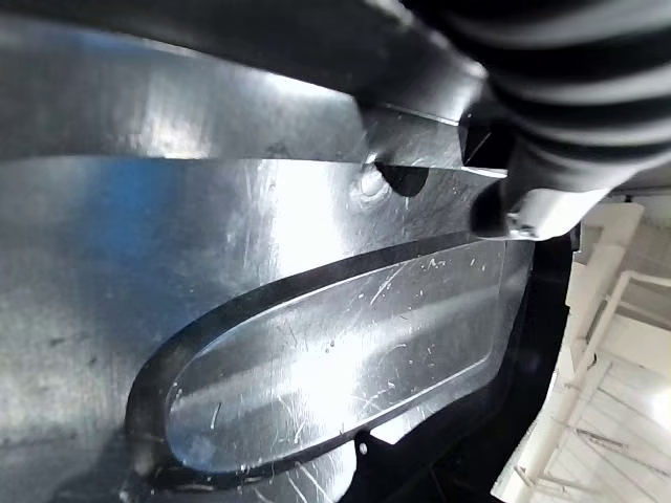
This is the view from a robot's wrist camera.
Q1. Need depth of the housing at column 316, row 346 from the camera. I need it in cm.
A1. Somewhere near 11.9 cm.

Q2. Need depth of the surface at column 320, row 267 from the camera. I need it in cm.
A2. Somewhere near 10.0 cm.

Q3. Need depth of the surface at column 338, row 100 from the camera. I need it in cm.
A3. Somewhere near 7.1 cm.

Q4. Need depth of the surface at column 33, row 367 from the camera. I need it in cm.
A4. Somewhere near 6.4 cm.

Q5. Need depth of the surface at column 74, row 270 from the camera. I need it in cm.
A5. Somewhere near 6.1 cm.

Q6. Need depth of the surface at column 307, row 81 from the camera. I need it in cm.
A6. Somewhere near 6.4 cm.

